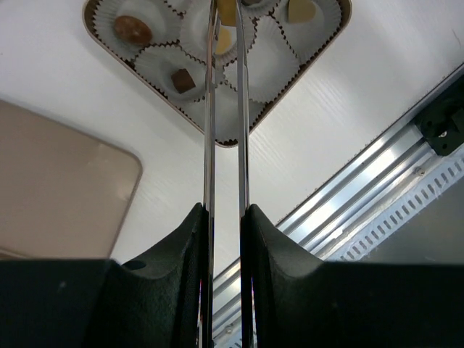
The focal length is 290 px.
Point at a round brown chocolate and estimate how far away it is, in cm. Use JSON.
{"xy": [131, 29], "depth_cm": 27.8}
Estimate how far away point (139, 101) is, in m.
0.318
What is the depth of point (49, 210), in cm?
34.4
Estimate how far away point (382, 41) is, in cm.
32.7
